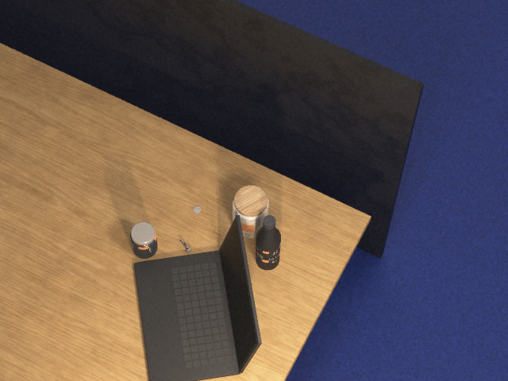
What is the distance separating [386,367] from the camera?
394.7 centimetres

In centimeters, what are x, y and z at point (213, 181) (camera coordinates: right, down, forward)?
(-10.3, -2.3, 351.0)

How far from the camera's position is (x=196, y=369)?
3277 mm

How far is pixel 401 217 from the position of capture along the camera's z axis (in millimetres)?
4156

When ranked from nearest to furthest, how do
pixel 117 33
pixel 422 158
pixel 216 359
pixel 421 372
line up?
pixel 216 359, pixel 117 33, pixel 421 372, pixel 422 158

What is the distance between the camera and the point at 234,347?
10.833 ft

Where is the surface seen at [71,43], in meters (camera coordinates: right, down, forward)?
(-0.520, -0.419, 3.886)

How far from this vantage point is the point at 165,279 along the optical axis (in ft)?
11.081

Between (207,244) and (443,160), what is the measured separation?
3.595 ft

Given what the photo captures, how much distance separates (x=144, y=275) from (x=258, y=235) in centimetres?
31.7

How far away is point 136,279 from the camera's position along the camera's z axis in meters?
3.377

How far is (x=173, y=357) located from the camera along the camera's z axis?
328.9 cm

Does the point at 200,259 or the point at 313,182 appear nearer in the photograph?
the point at 200,259

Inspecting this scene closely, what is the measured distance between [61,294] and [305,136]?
792 millimetres

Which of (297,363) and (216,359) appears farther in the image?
(297,363)

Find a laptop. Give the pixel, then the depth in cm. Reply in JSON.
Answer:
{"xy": [198, 313], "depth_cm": 333.8}

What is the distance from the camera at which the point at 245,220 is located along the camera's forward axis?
10.959 feet

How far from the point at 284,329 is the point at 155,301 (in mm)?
323

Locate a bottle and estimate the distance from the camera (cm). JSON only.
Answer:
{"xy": [267, 244], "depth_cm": 327.1}
